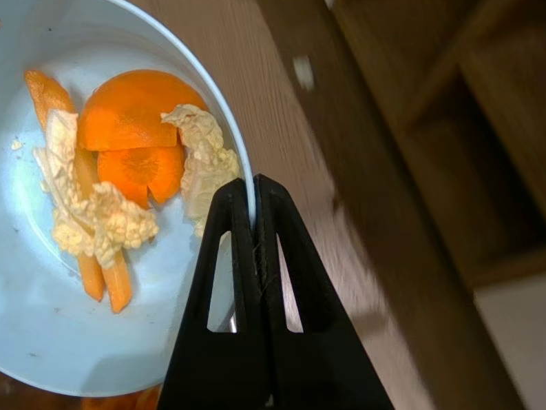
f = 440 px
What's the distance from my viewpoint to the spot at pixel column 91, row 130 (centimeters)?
17.7
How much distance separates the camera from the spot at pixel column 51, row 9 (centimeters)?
14.9
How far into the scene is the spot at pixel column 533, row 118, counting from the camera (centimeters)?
36.6
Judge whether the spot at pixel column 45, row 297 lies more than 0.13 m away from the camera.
yes
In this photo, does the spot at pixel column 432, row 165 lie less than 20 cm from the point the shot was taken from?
no
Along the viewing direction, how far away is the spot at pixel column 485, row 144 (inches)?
20.2
